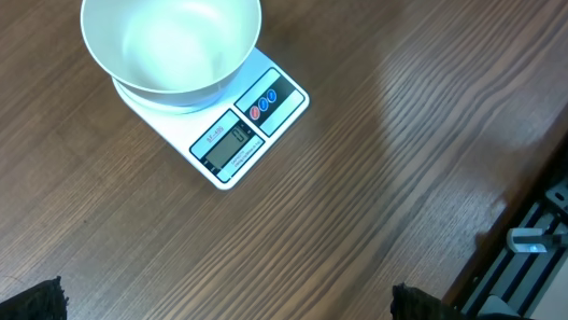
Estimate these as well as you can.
Specify the displacement of the fingertips to the white bowl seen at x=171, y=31, resolved along the gripper's left-right, up-down and forward-back axes.
1. 71mm to the left, 47mm up and 348mm forward
2. 71mm to the right, 47mm up and 348mm forward
3. 71mm to the right, 47mm down and 348mm forward
4. 71mm to the left, 47mm down and 348mm forward
Answer: 1.
Give me the fingertip distance to the white scale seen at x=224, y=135.
1. 558mm
2. 298mm
Answer: 2.
